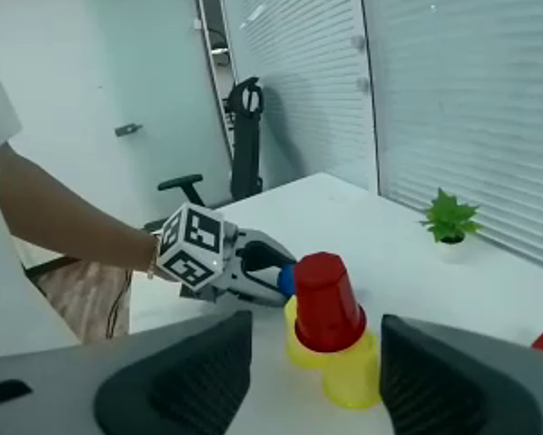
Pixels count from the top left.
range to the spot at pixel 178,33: 1.96m.
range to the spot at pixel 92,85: 1.92m.
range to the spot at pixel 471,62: 0.32m.
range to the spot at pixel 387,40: 0.45m.
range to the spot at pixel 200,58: 2.09m.
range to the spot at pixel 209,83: 2.19m.
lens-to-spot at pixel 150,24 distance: 1.87m.
